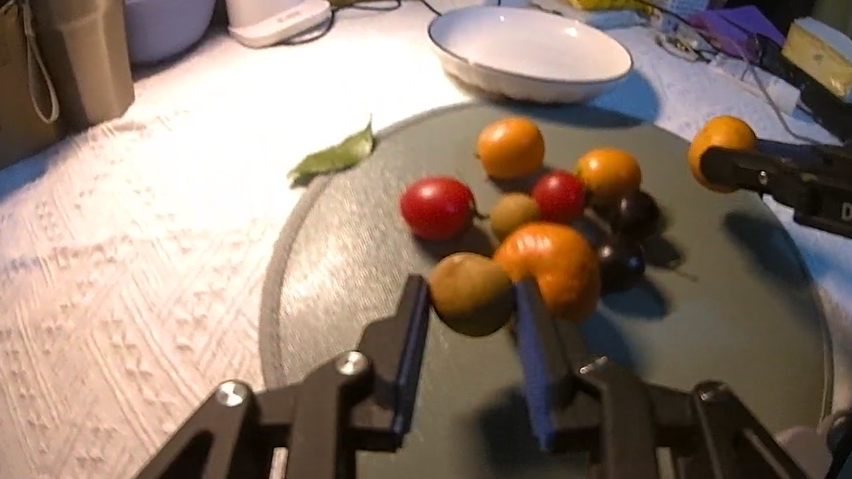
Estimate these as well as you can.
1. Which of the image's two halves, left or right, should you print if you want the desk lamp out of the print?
Right.
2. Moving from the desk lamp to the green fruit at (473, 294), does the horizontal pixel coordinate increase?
Yes.
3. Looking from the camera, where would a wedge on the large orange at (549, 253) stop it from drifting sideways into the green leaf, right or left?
Left.
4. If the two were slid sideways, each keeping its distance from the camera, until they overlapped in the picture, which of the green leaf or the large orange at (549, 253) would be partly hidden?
The green leaf.
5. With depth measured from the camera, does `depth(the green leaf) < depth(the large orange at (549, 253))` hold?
No.
